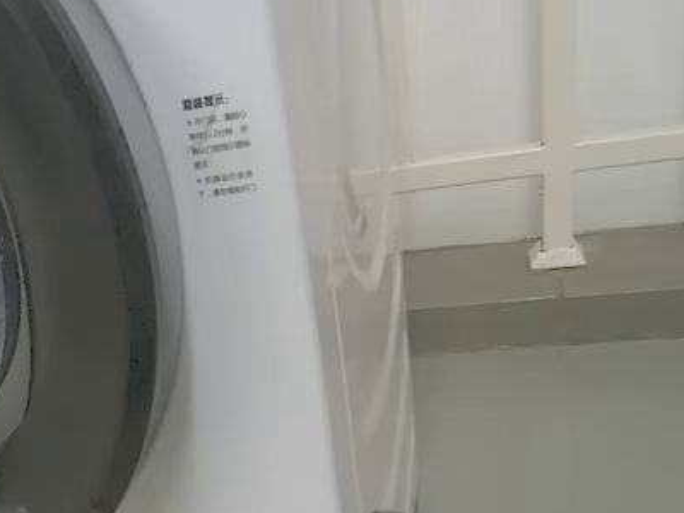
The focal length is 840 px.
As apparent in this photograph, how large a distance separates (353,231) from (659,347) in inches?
30.88

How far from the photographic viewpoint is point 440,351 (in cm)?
123.3

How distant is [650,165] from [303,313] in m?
0.99

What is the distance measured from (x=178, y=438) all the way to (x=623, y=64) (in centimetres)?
95.4

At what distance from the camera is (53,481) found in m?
0.41

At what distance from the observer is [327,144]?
1.514 feet

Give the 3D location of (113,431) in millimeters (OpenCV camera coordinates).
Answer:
(-111, 86, 397)

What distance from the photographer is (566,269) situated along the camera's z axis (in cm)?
123.4

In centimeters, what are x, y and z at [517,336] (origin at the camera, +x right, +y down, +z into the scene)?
(23.3, 11.3, 120.6)

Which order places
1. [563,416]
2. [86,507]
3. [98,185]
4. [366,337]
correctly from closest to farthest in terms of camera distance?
[98,185], [86,507], [366,337], [563,416]

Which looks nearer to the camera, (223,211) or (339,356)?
(223,211)

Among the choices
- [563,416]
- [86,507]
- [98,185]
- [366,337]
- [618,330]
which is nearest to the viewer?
[98,185]

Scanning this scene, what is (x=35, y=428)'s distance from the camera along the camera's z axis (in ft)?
1.36

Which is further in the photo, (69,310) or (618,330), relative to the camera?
(618,330)

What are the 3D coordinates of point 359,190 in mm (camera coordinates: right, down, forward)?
(10, -40, 566)

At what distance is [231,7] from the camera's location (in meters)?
0.37

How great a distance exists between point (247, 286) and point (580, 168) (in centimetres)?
89.2

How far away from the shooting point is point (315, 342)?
1.384 ft

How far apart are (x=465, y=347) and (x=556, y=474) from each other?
1.052 feet

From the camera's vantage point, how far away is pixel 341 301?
471 mm

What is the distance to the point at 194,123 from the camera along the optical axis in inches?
15.32

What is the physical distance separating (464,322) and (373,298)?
0.62 metres

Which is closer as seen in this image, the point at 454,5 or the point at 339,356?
the point at 339,356
